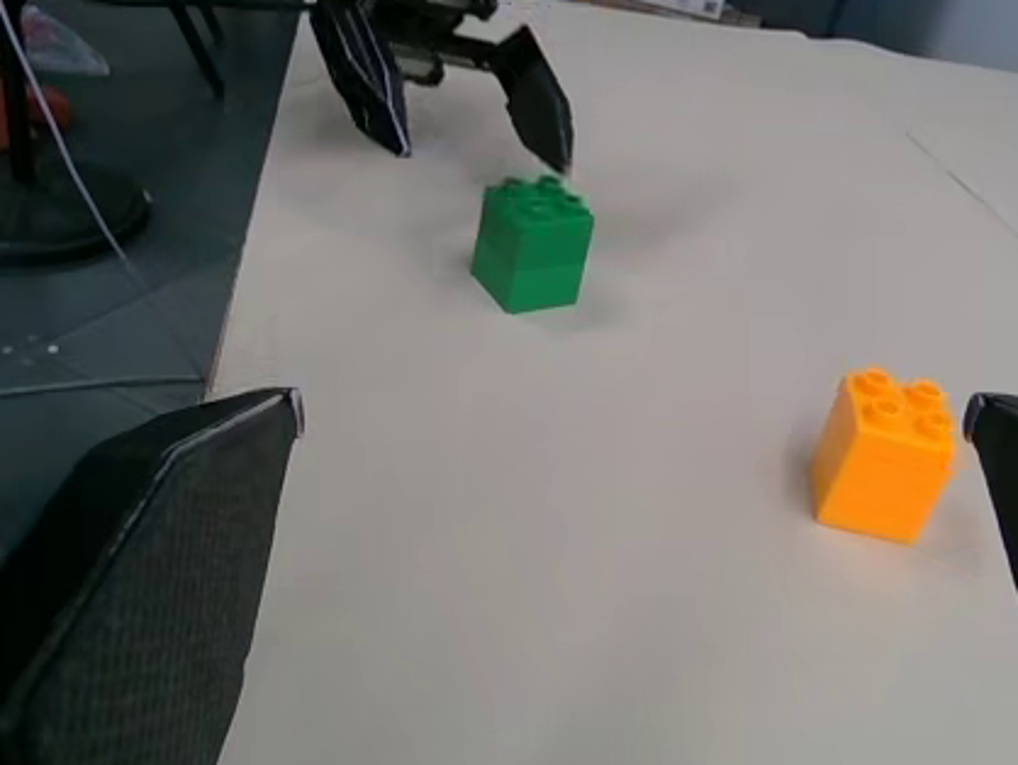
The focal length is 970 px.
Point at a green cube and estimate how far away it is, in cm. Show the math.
Pixel: (537, 225)
Edges: (520, 309), (545, 178)
Size in pixels = √((545 − 520)² + (309 − 178)²) = 133 px
Real size ≈ 4.8 cm
Depth = focal length × real size / size in pixels = 970 × 4.8 / 133 = 35.0 cm
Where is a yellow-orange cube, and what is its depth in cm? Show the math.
Pixel: (885, 464)
Edges: (866, 533), (903, 386)
Size in pixels = √((903 − 866)² + (533 − 386)²) = 152 px
Real size ≈ 4.5 cm
Depth = focal length × real size / size in pixels = 970 × 4.5 / 152 = 28.7 cm
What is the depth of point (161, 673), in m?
0.068
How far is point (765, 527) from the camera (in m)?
0.282
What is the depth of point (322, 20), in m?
0.400
